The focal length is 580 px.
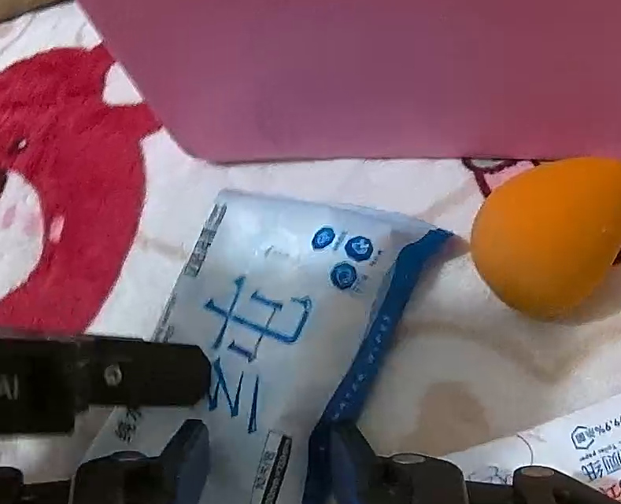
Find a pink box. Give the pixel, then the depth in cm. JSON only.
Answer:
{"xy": [435, 34], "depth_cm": 15.2}

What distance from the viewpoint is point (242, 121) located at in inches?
7.93

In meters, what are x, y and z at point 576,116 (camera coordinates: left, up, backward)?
(-0.083, 0.043, -0.166)

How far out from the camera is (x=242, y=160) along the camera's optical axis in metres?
0.22

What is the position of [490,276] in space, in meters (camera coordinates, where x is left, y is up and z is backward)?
(-0.049, -0.006, -0.155)

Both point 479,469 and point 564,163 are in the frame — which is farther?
point 564,163

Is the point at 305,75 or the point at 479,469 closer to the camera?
the point at 479,469

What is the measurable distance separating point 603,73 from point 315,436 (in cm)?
13.0

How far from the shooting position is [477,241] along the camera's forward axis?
0.16 m

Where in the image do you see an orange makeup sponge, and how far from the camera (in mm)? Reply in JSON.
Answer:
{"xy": [553, 238], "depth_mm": 143}

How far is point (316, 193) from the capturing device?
0.20 meters

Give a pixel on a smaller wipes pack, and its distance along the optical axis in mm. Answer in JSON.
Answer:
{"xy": [608, 466], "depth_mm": 115}

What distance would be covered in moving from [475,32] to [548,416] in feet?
0.34

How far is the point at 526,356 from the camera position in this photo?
0.15m

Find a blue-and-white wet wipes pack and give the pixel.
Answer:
[278,309]

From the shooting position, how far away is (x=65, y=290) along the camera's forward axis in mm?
212

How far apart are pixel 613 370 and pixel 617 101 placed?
0.08 m

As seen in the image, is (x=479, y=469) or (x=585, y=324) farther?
(x=585, y=324)

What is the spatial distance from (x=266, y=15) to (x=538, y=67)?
7.9cm

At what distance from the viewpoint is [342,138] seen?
0.20m

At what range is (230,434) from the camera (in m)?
0.14
